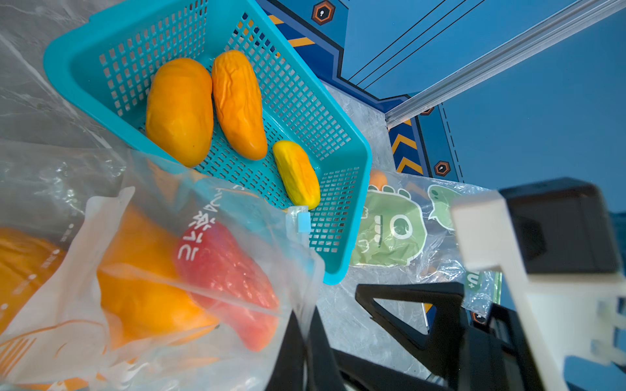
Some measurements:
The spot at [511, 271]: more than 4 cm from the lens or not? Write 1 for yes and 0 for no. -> 1
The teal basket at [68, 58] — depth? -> around 16.7 cm
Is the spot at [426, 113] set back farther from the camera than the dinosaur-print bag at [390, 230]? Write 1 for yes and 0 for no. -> 1
